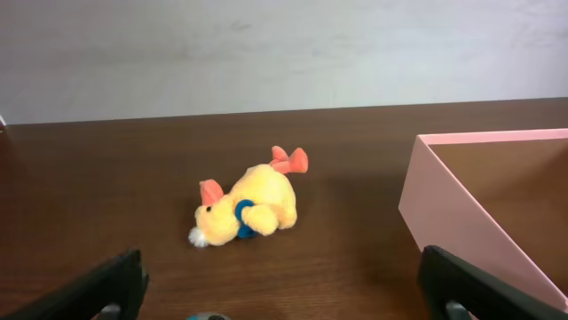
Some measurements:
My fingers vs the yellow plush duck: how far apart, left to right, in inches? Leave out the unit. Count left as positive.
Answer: 1.8
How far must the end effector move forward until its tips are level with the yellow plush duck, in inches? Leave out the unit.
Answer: 6.8
